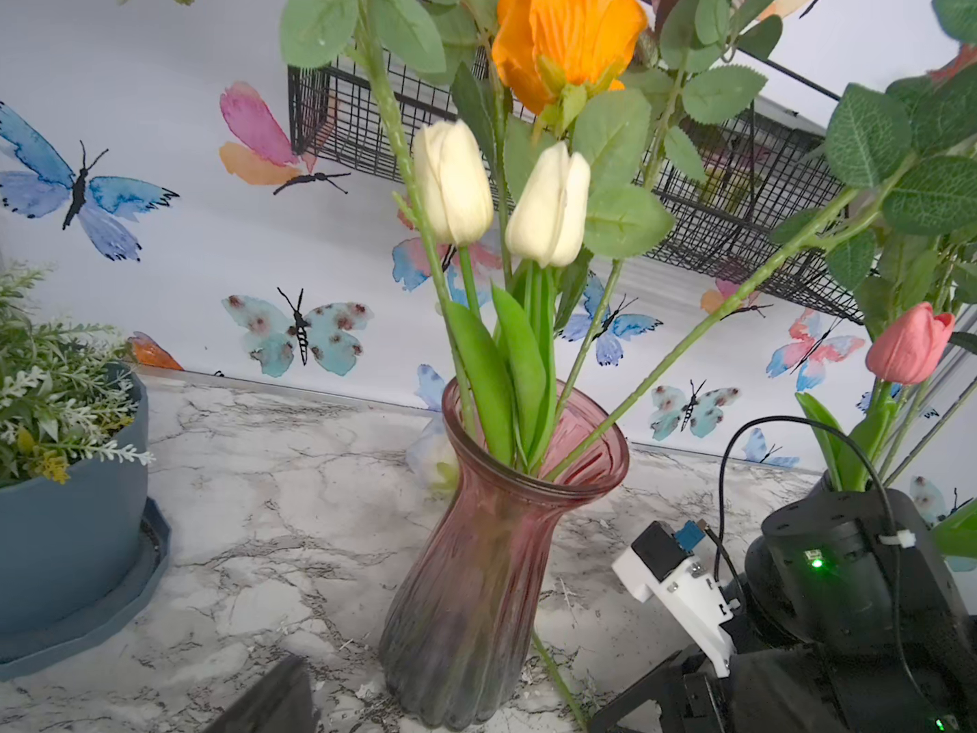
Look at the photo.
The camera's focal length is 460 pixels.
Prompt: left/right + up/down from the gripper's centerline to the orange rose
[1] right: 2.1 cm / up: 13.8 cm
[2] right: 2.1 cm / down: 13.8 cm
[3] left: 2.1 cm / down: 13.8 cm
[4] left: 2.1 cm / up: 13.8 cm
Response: 1

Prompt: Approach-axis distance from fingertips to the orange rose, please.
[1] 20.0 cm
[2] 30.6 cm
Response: 1

